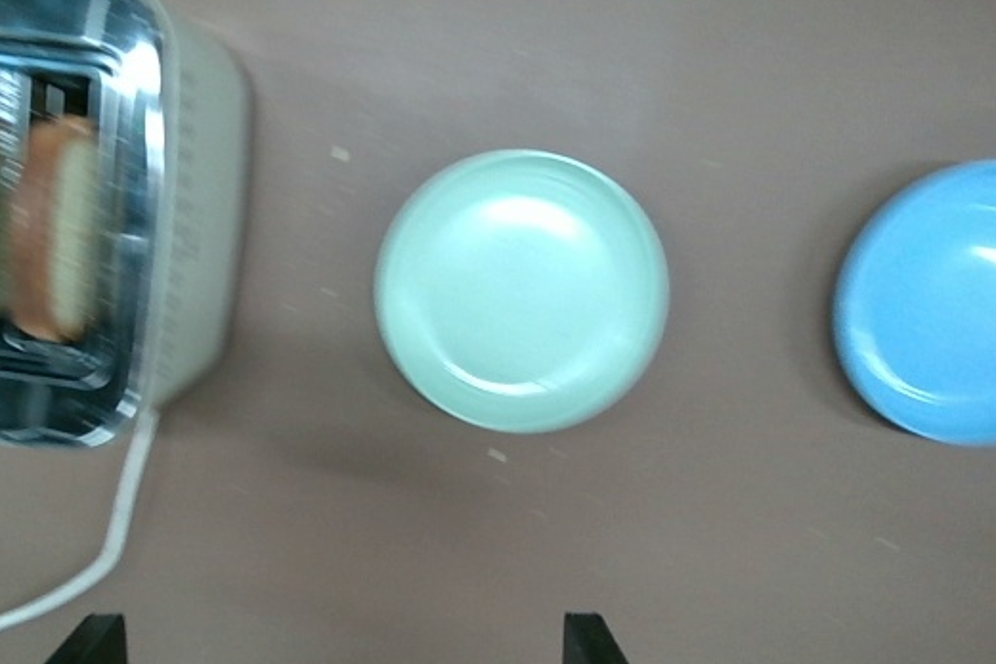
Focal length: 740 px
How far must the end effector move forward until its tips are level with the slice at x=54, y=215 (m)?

About 0.174 m

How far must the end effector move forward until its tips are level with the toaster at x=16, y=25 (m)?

About 0.200 m

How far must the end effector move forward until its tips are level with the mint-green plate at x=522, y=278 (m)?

About 0.382 m

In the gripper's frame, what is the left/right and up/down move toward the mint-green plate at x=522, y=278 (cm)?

Right: 10.2 cm, then up: 8.0 cm

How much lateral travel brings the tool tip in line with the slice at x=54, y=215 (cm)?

Left: 14.1 cm

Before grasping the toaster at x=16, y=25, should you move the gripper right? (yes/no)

No

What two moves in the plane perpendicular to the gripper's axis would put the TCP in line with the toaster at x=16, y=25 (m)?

Left: 0.169 m, then up: 0.198 m

